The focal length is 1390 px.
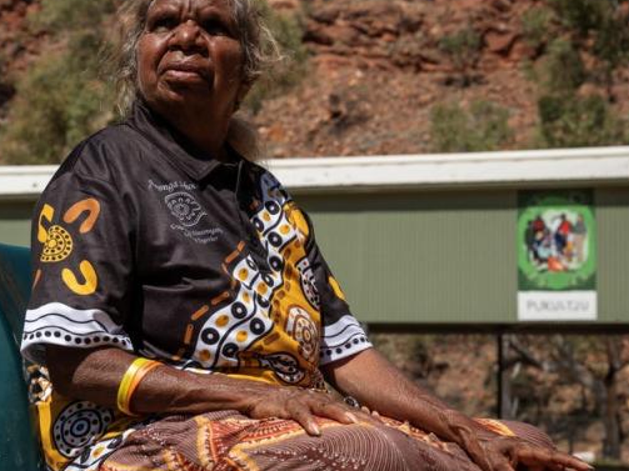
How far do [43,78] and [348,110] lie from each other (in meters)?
14.4

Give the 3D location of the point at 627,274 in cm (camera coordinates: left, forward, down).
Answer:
(-350, 1597, 43)

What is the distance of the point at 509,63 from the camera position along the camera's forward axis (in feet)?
164

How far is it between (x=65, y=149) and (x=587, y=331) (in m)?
18.2

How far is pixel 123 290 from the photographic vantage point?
2.50m

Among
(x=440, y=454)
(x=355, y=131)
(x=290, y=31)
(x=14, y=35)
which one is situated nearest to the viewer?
(x=440, y=454)

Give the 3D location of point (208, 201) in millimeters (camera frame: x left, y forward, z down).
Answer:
(206, 2697, -65)

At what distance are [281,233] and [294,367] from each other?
31 centimetres

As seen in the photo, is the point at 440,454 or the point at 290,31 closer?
the point at 440,454

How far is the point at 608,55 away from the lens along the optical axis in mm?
32888

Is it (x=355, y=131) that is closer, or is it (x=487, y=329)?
(x=487, y=329)

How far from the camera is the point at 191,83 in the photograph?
9.35ft

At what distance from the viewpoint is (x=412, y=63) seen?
50037 mm

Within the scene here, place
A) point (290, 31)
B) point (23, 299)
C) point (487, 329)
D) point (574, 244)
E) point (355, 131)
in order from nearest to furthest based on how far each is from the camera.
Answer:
point (23, 299) < point (574, 244) < point (487, 329) < point (290, 31) < point (355, 131)

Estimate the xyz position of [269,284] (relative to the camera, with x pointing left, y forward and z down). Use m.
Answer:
(0.09, 2.71, 0.09)

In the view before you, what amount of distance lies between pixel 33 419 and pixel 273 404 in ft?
1.80

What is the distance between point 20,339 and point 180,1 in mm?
778

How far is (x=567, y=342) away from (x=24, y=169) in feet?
49.5

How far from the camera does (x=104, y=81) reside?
324 cm

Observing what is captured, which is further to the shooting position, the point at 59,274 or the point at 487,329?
the point at 487,329

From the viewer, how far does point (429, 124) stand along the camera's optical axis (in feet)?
152

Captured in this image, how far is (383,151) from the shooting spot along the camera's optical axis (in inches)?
1760

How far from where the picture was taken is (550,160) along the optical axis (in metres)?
18.7
